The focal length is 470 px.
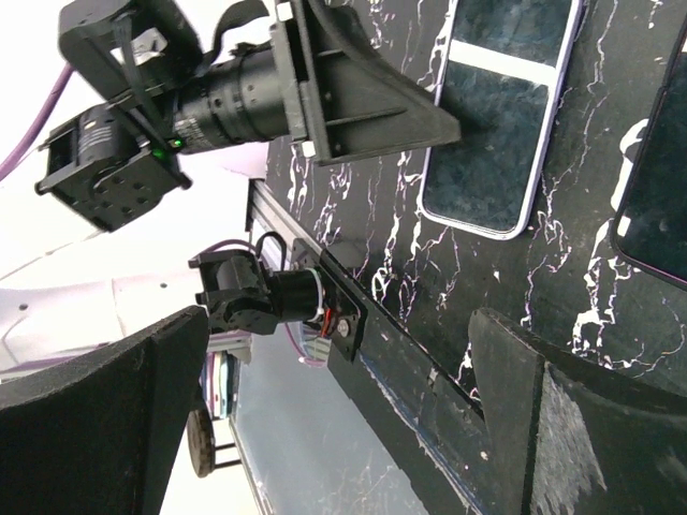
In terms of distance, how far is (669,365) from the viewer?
0.22m

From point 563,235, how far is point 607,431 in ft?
0.75

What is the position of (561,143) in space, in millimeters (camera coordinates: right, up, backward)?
(129, 67, -269)

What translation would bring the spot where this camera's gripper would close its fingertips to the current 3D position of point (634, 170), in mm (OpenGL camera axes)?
(146, 62, -74)

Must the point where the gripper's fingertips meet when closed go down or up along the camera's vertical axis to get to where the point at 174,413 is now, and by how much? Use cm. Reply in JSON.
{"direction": "down", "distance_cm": 2.2}

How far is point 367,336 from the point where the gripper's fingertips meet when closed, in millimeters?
346

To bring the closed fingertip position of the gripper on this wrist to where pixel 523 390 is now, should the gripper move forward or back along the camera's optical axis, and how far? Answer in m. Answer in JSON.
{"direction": "back", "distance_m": 0.050}

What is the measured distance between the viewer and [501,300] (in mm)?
315

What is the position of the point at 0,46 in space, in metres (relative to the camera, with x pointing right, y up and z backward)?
(-0.415, 0.256, -0.577)

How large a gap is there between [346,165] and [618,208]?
0.32 m

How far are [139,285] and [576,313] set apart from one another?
1.291ft

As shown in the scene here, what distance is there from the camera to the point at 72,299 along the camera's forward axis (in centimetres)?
44.1

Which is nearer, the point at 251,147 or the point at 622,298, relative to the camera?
the point at 622,298

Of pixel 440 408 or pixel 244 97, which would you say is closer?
pixel 244 97

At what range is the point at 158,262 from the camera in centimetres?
78.0

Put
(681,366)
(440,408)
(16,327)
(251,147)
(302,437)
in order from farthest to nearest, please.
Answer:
(251,147)
(302,437)
(16,327)
(440,408)
(681,366)

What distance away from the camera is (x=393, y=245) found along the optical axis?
43.2cm

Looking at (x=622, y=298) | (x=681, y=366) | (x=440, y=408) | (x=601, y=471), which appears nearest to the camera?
(x=601, y=471)

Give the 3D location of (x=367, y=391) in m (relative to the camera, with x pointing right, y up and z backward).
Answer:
(0.026, -0.140, -0.485)

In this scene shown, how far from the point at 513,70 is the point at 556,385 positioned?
0.26m

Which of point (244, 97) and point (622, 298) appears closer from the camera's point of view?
point (622, 298)

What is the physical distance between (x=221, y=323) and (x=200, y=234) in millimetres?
352

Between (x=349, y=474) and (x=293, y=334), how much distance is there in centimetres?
21.0

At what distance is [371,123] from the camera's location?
27.7 centimetres

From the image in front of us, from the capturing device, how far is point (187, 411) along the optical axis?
0.13m

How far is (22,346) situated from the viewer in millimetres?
421

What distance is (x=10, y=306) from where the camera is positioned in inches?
16.67
